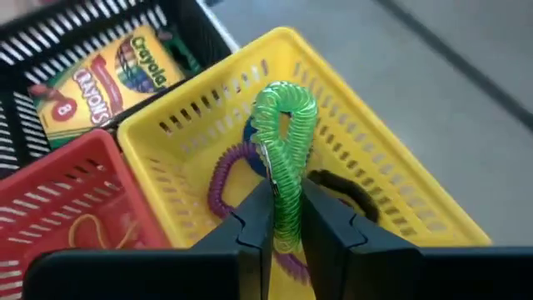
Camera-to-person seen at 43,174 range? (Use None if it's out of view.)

None

Where in the image can you see any basket? (Use None if it's out of view.)

399,178

